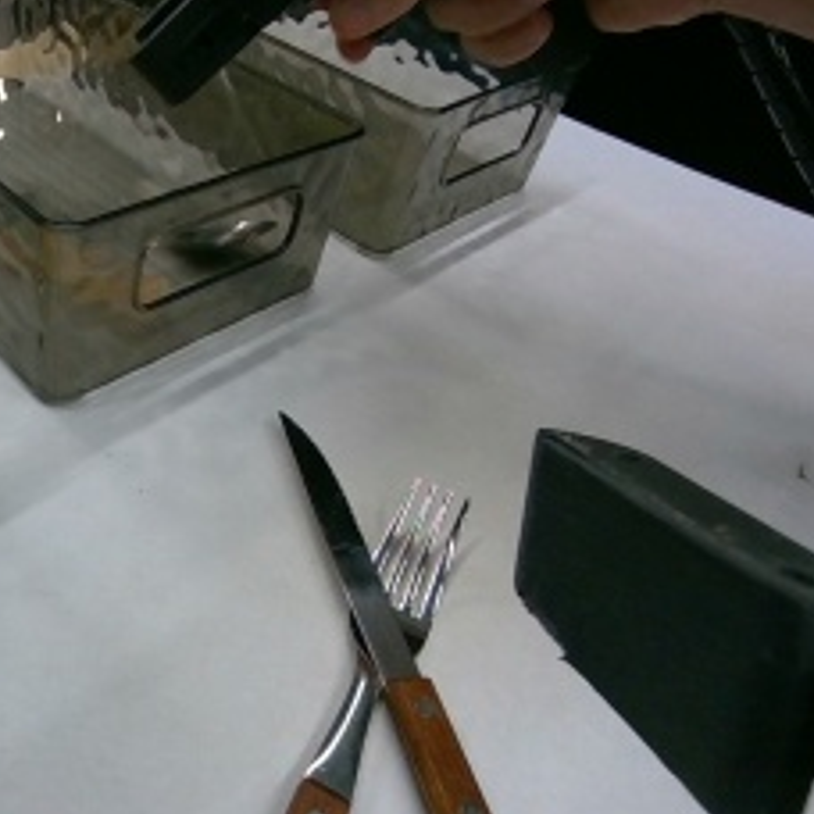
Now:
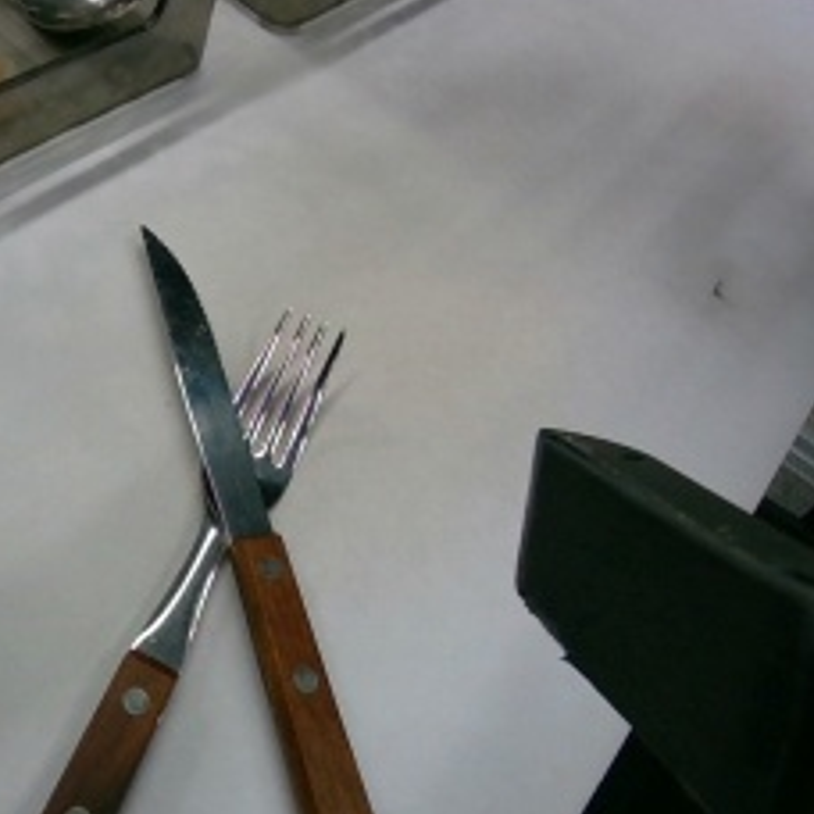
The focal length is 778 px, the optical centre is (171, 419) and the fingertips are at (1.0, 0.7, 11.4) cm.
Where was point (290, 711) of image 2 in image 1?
out of view
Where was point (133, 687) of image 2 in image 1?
[312, 811]
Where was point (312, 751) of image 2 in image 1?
out of view
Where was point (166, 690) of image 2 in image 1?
out of view
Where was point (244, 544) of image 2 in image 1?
[397, 685]
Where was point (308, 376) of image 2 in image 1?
[437, 539]
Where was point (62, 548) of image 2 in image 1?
[232, 684]
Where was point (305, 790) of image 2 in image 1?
out of view
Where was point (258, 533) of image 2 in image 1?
[409, 676]
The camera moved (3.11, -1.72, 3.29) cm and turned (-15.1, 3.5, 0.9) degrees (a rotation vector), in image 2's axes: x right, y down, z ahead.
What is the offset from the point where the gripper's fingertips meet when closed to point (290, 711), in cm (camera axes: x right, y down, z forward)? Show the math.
Same point in image 1: out of view, so can't triangulate
Estimated depth ≈ 17.1 cm
Right of the camera = (x - centre x) · depth / focal length = (290 - 171) · 17.1 / 778 = 2.6 cm
Down from the camera = (y - centre y) · depth / focal length = (711 - 419) · 17.1 / 778 = 6.4 cm
From the fingertips = (right, down, depth) - fingertips = (2.6, 6.4, 17.1) - (1.0, 0.7, 11.4) = (1.6, 5.7, 5.7) cm
Would closing now pinch that exact spot? no
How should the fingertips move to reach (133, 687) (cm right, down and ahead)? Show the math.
Same point in image 1: (312, 811)
Lens distortion: small
With the camera's turn undone = (312, 811) rotated by (15.1, -3.5, -0.9) degrees = (257, 575)
Parallax in x = 257 - 133 = 124 px
Pixels from centre = 257 - 171 = 86 px
Depth = (focal length · move right - pixels from centre · move ahead) / parallax = (778 · 3.11 - 86 · 3.29) / 124 = (2419.58 - 282.94) / 124 = 2136.64 / 124 = 17.2 cm
Right of the camera = (x - centre x) · depth / focal length = (133 - 171) · 17.2 / 778 = -0.8 cm
Down from the camera = (y - centre y) · depth / focal length = (687 - 419) · 17.2 / 778 = 5.9 cm
From the fingertips = (right, down, depth) - fingertips = (-0.8, 5.9, 17.2) - (1.0, 0.7, 11.4) = (-1.8, 5.2, 5.8) cm
Would closing now pinch that exact spot? no
